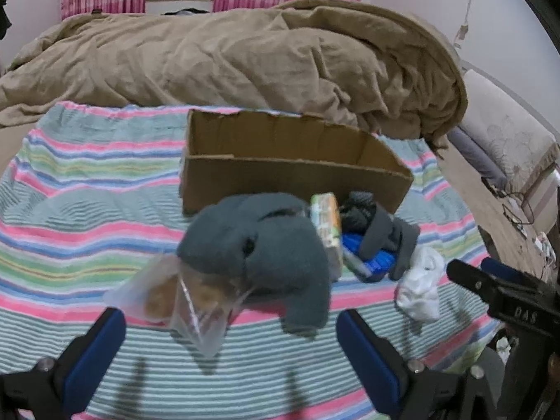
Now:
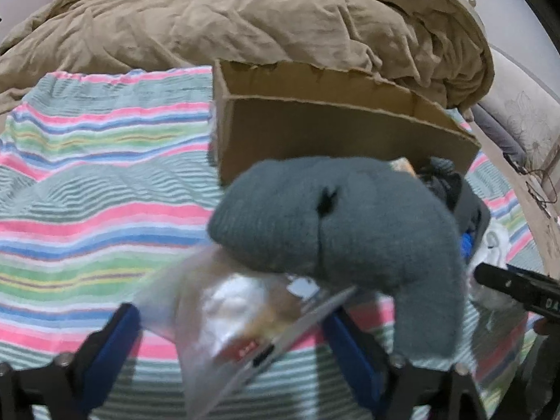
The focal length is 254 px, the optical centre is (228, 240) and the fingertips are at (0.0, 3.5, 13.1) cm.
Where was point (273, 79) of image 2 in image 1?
[237, 125]
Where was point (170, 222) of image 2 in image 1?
[146, 237]
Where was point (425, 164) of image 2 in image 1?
[347, 197]
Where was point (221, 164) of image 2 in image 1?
[183, 199]
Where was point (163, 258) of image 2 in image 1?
[140, 260]
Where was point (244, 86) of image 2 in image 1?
[212, 133]
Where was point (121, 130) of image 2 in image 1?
[116, 161]
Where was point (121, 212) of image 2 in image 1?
[114, 228]
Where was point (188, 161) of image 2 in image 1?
[164, 192]
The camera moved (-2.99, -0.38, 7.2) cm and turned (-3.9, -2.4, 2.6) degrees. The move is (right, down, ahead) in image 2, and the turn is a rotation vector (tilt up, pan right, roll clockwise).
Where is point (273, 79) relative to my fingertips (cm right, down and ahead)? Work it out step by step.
Same point in image 1: (237, 125)
Lens distortion: too large to triangulate
Estimated depth ≈ 21.2 cm
Right of the camera ≈ 4.4 cm
Down from the camera ≈ -16.0 cm
Offset = (right, down, depth) - fingertips = (4.4, -16.0, 21.2) - (0.0, 3.5, 13.1) = (4.4, -19.5, 8.1) cm
Would closing now pinch that exact spot? no
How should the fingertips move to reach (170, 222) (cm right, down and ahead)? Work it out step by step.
Same point in image 1: (146, 237)
Lens distortion: too large to triangulate
Estimated depth ≈ 14.8 cm
Right of the camera = (x - centre x) × depth / focal length = (170 - 228) × 14.8 / 254 = -3.4 cm
Down from the camera = (y - centre y) × depth / focal length = (222 - 240) × 14.8 / 254 = -1.0 cm
Offset = (right, down, depth) - fingertips = (-3.4, -1.0, 14.8) - (0.0, 3.5, 13.1) = (-3.4, -4.5, 1.7) cm
Would closing now pinch that exact spot? no
